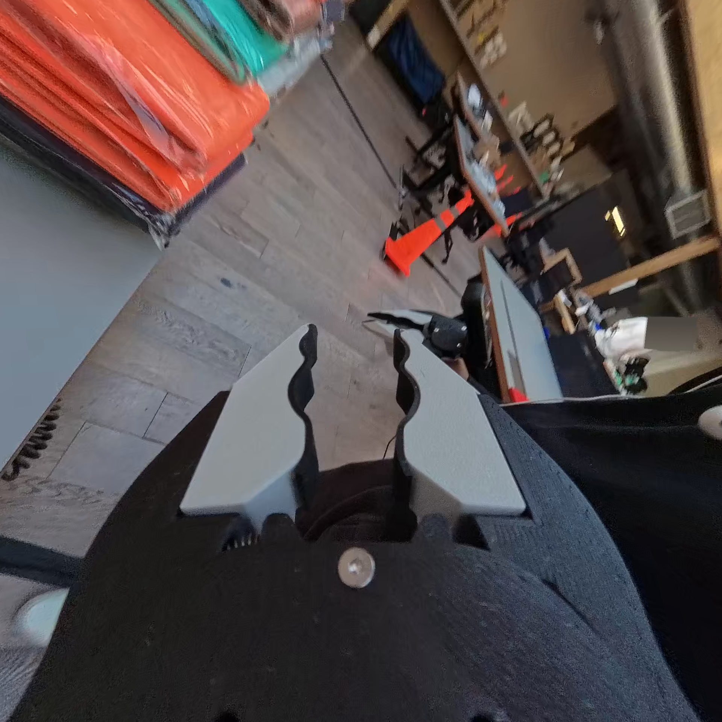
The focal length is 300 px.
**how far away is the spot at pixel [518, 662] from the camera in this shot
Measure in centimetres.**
Somewhere near 4.1 cm.

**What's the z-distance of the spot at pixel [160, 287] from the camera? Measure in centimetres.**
Roughly 116.2 cm from the viewpoint.

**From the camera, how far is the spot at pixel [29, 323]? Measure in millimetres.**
Roughly 328 mm.

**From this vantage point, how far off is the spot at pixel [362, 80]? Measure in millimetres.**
3792 mm or so.

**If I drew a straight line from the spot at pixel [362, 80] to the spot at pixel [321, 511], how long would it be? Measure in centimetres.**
~502.7 cm

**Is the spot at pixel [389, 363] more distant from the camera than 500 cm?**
No

